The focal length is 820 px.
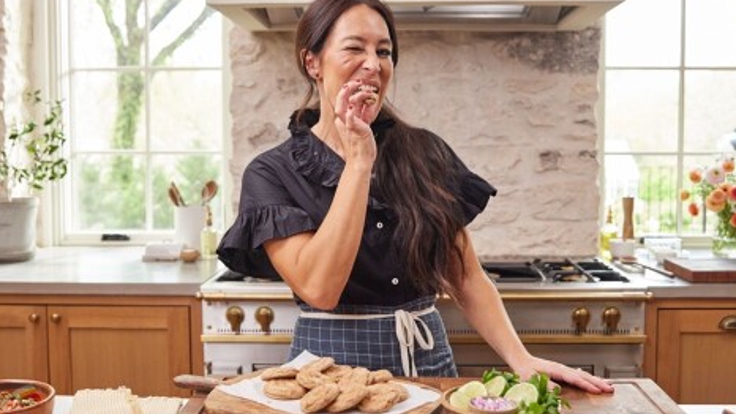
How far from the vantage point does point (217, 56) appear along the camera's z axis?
3589 mm

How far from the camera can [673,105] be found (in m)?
3.52

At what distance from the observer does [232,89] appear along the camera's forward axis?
11.0 feet

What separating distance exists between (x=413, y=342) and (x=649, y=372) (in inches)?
46.7

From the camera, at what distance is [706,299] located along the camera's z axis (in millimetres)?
2671

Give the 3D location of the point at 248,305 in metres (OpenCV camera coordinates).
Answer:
(-0.38, 0.32, 2.65)

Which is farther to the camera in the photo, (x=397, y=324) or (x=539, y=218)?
(x=539, y=218)

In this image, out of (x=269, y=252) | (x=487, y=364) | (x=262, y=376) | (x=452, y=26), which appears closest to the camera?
(x=262, y=376)

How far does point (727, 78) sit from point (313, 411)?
9.71 feet

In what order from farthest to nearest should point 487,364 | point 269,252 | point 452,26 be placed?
point 452,26
point 487,364
point 269,252

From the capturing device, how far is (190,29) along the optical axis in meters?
3.60

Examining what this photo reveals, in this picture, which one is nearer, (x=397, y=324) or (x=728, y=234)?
(x=397, y=324)

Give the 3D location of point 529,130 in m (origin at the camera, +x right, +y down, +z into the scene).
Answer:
(0.66, -0.31, 3.31)

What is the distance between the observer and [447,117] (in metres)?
3.31

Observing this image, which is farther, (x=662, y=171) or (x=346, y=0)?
(x=662, y=171)

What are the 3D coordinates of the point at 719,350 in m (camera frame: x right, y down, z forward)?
(1.15, 0.47, 2.69)

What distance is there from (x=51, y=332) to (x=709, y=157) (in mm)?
2722

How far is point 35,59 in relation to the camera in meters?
3.58

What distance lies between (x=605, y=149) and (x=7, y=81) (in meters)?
2.52

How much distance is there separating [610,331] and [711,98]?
1432mm

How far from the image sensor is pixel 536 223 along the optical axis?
3324 mm

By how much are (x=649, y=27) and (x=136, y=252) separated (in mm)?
2380

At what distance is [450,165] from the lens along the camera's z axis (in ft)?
6.64
